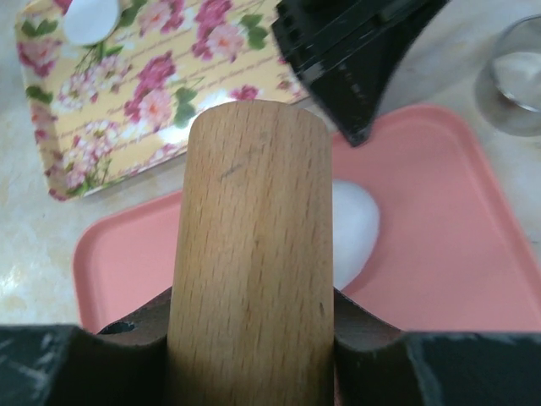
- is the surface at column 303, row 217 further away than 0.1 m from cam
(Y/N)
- N
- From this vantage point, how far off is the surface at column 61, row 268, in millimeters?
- 296 mm
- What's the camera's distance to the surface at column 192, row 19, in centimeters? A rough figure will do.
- 32 cm
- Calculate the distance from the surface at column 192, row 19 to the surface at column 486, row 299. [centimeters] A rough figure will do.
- 32 cm
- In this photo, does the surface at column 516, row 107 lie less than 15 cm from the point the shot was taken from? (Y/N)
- N
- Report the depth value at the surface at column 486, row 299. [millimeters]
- 232 mm
